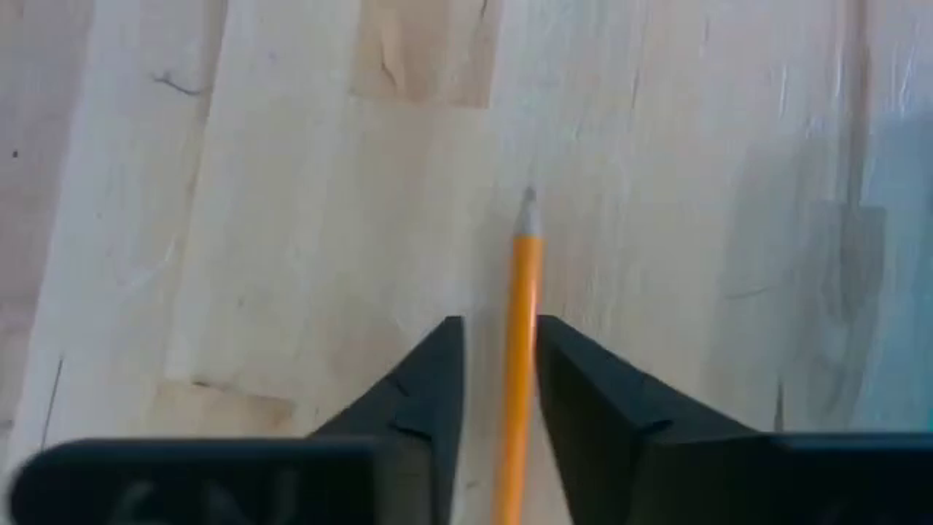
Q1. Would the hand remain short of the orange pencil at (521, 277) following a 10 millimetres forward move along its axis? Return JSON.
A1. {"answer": true}

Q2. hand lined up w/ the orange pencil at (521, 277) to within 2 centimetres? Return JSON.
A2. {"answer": true}

